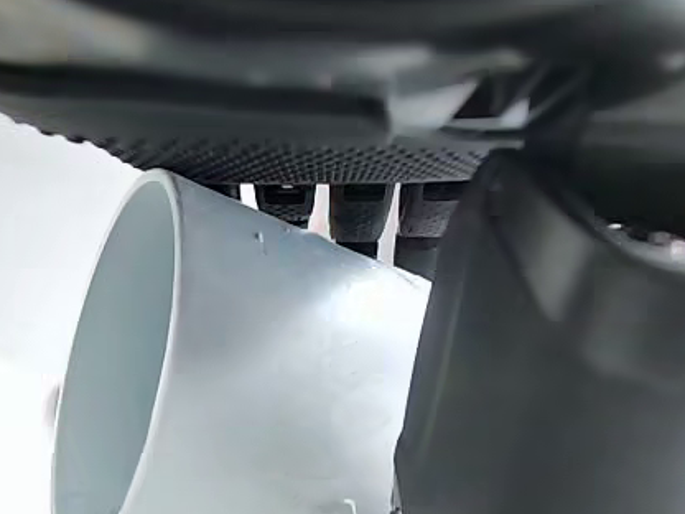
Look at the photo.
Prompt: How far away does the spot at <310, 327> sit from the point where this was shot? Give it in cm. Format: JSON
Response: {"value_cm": 8.3}

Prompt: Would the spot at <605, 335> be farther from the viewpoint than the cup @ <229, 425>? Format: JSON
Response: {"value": false}

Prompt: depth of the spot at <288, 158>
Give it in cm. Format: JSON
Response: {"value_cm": 7.3}

